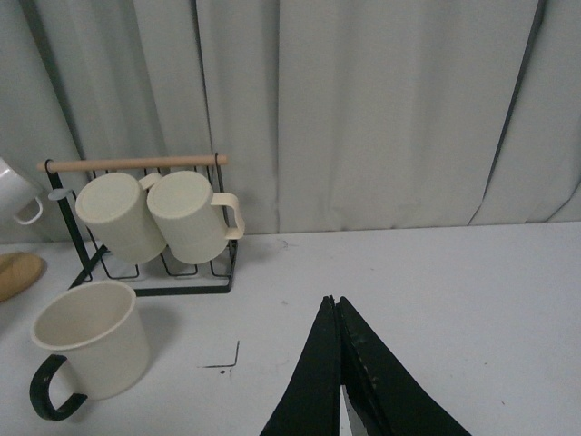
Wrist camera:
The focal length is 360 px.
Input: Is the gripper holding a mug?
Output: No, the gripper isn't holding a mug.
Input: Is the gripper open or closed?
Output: The gripper looks closed.
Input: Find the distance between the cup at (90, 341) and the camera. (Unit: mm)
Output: 317 mm
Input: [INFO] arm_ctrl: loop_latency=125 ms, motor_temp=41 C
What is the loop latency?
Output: 125 ms
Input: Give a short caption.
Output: Mugs and a drying rack on a white table
